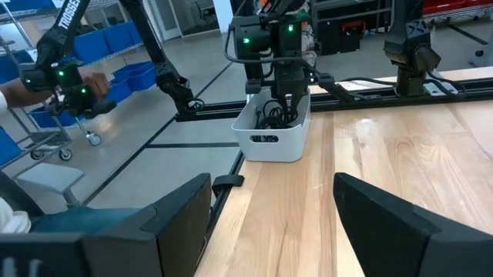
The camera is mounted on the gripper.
In the photo, the white bin at (271, 141) is found to the right of the gripper.
Along the gripper's pointing direction, the white bin at (271, 141) lies ahead of the fingertips by 354 mm.
